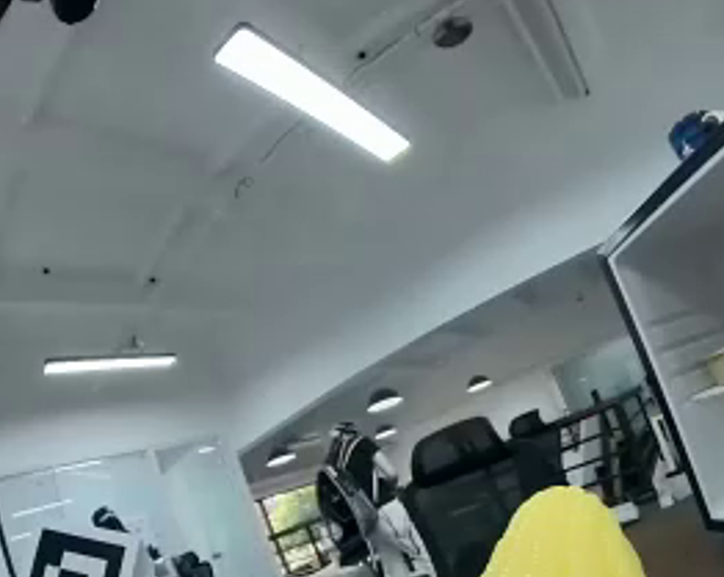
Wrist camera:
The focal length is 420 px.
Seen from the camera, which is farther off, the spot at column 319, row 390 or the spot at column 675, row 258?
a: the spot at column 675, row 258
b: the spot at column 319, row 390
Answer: b
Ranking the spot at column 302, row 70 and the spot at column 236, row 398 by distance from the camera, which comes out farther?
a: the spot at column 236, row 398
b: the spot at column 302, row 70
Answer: a
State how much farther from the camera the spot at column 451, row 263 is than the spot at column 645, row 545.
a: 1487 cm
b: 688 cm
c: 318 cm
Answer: c
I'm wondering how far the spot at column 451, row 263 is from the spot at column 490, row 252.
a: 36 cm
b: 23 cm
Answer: a
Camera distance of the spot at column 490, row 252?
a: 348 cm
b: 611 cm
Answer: a
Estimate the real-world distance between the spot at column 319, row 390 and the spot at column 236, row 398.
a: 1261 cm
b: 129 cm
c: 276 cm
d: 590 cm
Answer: b
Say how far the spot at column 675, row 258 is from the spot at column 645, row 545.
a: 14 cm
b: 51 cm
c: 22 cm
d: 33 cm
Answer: b
